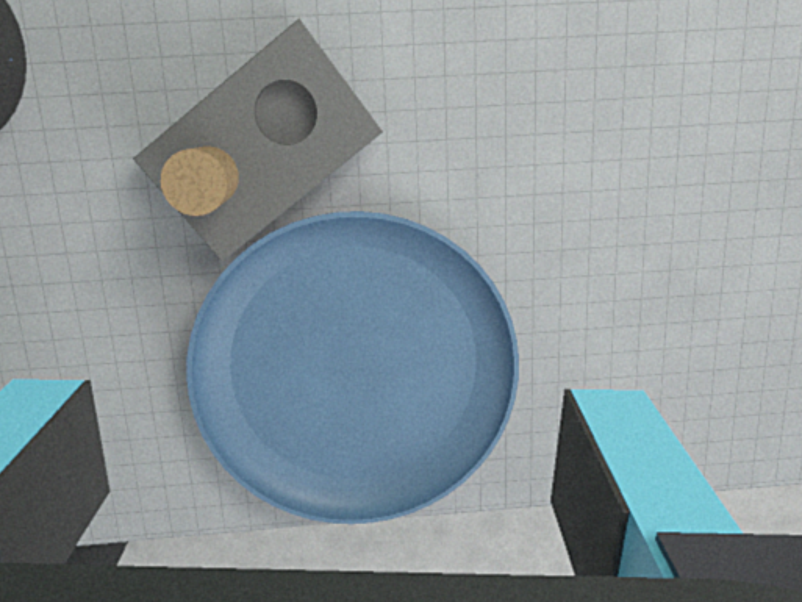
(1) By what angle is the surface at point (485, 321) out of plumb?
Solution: 63 deg
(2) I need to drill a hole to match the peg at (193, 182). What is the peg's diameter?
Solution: 0.9 in
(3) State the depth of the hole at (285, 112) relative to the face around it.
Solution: 0.3 in
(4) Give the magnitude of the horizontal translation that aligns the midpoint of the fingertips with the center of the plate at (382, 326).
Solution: 2.2 in
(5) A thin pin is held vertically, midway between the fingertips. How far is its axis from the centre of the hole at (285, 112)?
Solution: 2.1 in
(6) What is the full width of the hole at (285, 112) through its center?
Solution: 0.9 in
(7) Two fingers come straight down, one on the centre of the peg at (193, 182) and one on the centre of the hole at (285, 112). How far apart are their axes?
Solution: 1.5 in
